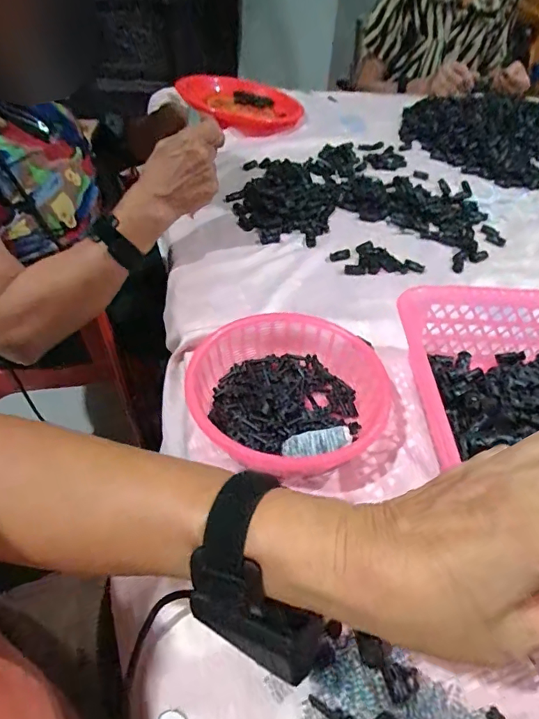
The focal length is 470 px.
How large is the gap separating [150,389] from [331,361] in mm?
382

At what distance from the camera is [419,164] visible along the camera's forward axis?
846 millimetres

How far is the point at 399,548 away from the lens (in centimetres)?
20.1

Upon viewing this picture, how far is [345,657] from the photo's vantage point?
29.0 centimetres

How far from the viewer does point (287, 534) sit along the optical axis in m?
0.211

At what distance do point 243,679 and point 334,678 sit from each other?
56 millimetres

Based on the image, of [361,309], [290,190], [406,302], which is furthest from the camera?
[290,190]

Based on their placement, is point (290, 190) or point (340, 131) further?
point (340, 131)

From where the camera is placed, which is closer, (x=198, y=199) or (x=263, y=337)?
(x=263, y=337)

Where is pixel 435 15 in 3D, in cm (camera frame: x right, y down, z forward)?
(42.5, -88.0, 120.4)

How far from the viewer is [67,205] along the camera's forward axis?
0.577 meters

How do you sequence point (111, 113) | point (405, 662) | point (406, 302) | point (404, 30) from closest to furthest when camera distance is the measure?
point (405, 662)
point (406, 302)
point (111, 113)
point (404, 30)

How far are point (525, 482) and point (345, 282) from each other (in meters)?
0.409

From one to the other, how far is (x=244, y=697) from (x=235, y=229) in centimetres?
53.9

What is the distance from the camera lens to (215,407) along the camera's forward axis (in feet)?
1.395

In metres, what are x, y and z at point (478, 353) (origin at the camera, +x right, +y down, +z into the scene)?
(0.218, -0.006, 0.489)

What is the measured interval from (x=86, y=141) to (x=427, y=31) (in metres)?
1.041

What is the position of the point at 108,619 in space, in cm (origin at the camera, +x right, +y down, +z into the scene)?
(-11.9, 19.1, 34.5)

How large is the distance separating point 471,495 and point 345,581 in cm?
6.7

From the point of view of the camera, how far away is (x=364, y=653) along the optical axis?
287mm

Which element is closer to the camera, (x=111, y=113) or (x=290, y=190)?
(x=111, y=113)

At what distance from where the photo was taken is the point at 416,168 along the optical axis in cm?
83.4

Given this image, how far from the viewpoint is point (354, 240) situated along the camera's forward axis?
2.133 feet
